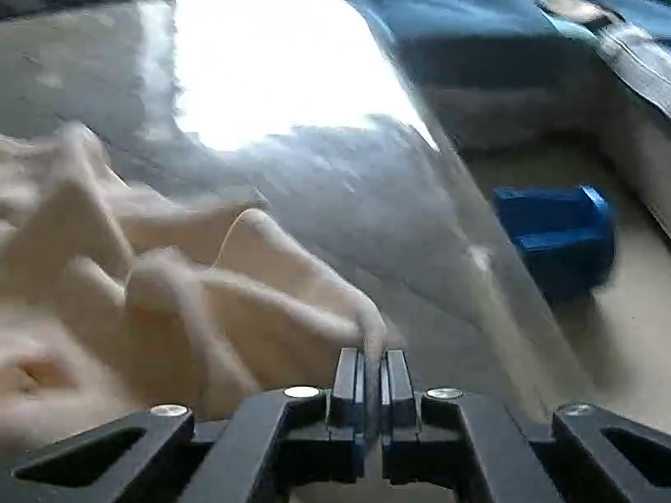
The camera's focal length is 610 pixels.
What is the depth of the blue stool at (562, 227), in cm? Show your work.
Physical span ~ 22.6 cm
Edges: (539, 187), (597, 286)
Span in the image = sqrt((597 - 539)**2 + (286 - 187)**2) = 115 px
Distance = focal length * physical span / span in the image = 610 * 22.6 / 115 = 119.9 cm
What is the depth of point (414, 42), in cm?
138.1
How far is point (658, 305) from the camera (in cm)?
120.0
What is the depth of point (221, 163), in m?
0.358
